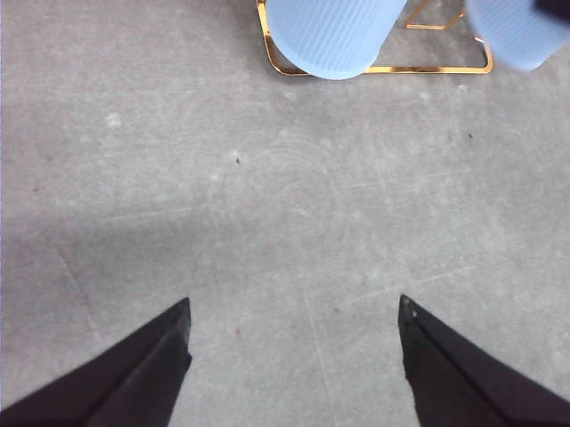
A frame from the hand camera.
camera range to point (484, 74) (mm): 393
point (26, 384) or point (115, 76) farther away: point (115, 76)
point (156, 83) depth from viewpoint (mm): 272
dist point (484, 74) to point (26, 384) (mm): 431
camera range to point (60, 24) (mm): 259
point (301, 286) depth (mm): 273
